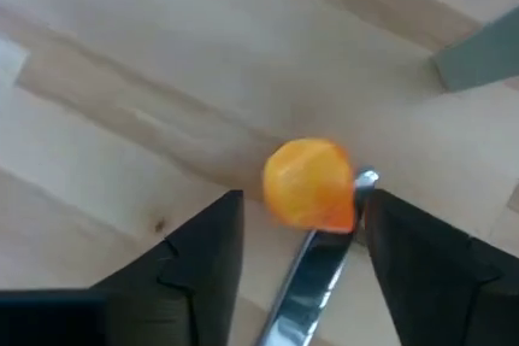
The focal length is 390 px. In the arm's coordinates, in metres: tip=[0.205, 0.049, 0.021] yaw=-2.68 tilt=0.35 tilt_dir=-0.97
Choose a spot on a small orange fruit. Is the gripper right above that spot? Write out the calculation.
Small orange fruit: pixel (306, 180)
Going straight down, the gripper lands at: (312, 204)
Offset right in the image: about -0.002 m
Offset up in the image: about 0.008 m
Image right, in the arm's axes = (cos(yaw), sin(yaw)) = (cos(-2.68), sin(-2.68)) = (-0.895, -0.445)
Image up, in the arm's axes = (-sin(yaw), cos(yaw)) = (0.445, -0.895)
Move = offset right * image right + offset up * image up = -0.002 * (-0.895, -0.445) + 0.008 * (0.445, -0.895) = (0.005, -0.006) m
Goal = tip + move = (0.205, 0.049) + (0.005, -0.006) = (0.210, 0.043) m
Length of the move = sqrt(0.005^2 + (-0.006)^2) = 0.008 m
Lined up (within 0.02 m)? 0.008 < 0.02, so yes
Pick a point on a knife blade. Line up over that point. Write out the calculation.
Knife blade: pixel (312, 273)
Going straight down, the gripper lands at: (312, 204)
Offset right in the image: about 0.001 m
Offset up in the image: about -0.029 m
Image right, in the arm's axes = (cos(yaw), sin(yaw)) = (cos(-2.68), sin(-2.68)) = (-0.895, -0.445)
Image up, in the arm's axes = (-sin(yaw), cos(yaw)) = (0.445, -0.895)
Move = offset right * image right + offset up * image up = 0.001 * (-0.895, -0.445) + (-0.029) * (0.445, -0.895) = (-0.014, 0.026) m
Goal = tip + move = (0.205, 0.049) + (-0.014, 0.026) = (0.191, 0.075) m
Length of the move = sqrt((-0.014)^2 + 0.026^2) = 0.030 m
Already lined up (within 0.02 m)? 0.030 >= 0.02, so no
